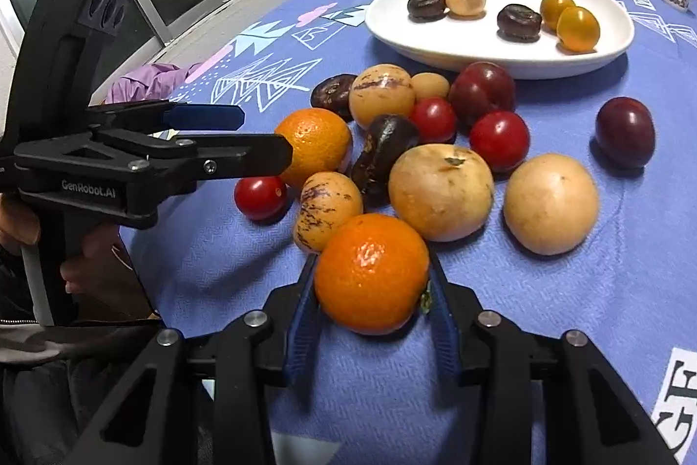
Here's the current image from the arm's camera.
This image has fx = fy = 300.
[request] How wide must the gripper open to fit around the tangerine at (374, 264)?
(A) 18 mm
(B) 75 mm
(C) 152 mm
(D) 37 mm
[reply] D
